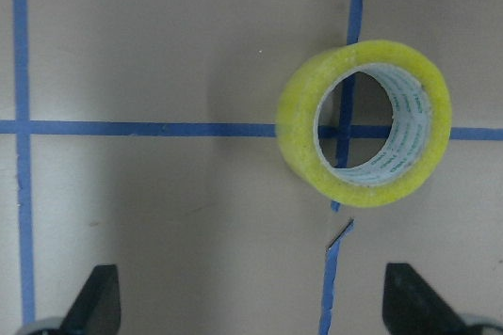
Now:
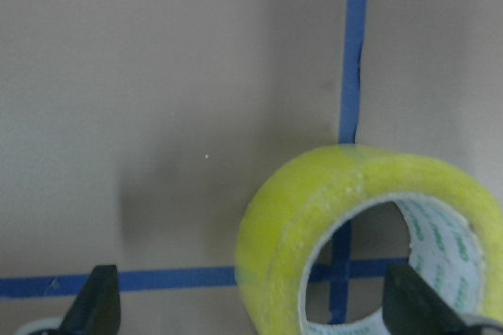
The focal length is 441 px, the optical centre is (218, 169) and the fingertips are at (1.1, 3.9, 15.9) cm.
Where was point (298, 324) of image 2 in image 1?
[313, 139]
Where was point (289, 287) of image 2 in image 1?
[308, 116]
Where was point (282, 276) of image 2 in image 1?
[304, 109]
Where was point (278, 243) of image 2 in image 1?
[303, 89]
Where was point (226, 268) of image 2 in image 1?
[269, 125]
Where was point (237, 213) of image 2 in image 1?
[278, 90]
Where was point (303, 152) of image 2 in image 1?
[322, 50]
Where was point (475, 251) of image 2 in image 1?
[425, 104]
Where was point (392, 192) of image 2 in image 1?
[372, 62]
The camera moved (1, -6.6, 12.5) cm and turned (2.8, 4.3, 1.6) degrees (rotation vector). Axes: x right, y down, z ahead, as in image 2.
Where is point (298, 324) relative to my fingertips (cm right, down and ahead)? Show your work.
Match in image 1: (313, 139)
Lens distortion: small
Without the rotation = (313, 139) rotated by (-2.8, -4.3, -1.6) degrees = (278, 159)
Parallax in y = 159 - 324 = -165 px
Pixels from centre = 159 - 169 = -10 px
Depth = (focal length × move down - pixels from centre × move ahead) / parallax = (441 × (-6.6) - (-10) × 12.5) / (-165) = (-2910.6 - (-125)) / (-165) = -2785.6 / (-165) = 16.9 cm
Right of the camera = (x - centre x) × depth / focal length = (298 - 218) × 16.9 / 441 = 3.1 cm
Down from the camera = (y - centre y) × depth / focal length = (324 - 169) × 16.9 / 441 = 5.9 cm
From the fingertips = (right, down, depth) - fingertips = (3.1, 5.9, 16.9) - (1.1, 3.9, 15.9) = (2.0, 2.0, 1.0) cm
Would closing now pinch that exact spot? no
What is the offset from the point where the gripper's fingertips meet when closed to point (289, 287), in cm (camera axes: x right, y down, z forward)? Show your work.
Match in image 1: (308, 116)
Lens distortion: small
Without the rotation = (308, 116) rotated by (-2.8, -4.3, -1.6) degrees = (272, 136)
Parallax in y = 136 - 287 = -151 px
Pixels from centre = 136 - 169 = -33 px
Depth = (focal length × move down - pixels from centre × move ahead) / parallax = (441 × (-6.6) - (-33) × 12.5) / (-151) = (-2910.6 - (-412.5)) / (-151) = -2498.1 / (-151) = 16.5 cm
Right of the camera = (x - centre x) × depth / focal length = (289 - 218) × 16.5 / 441 = 2.7 cm
Down from the camera = (y - centre y) × depth / focal length = (287 - 169) × 16.5 / 441 = 4.4 cm
From the fingertips = (right, down, depth) - fingertips = (2.7, 4.4, 16.5) - (1.1, 3.9, 15.9) = (1.6, 0.5, 0.6) cm
Would closing now pinch that exact spot? maybe
